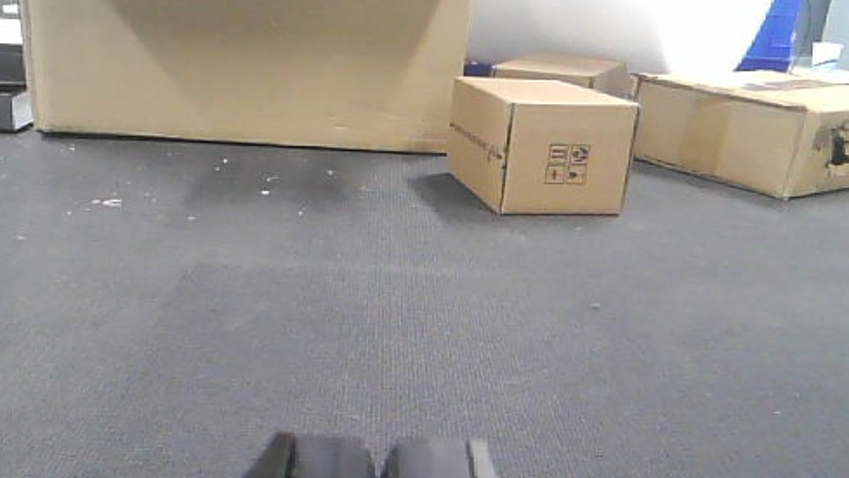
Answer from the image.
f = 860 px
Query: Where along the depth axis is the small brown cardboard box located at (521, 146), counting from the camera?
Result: 0.700 m.
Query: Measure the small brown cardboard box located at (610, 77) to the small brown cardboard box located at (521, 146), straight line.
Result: 0.305 m.
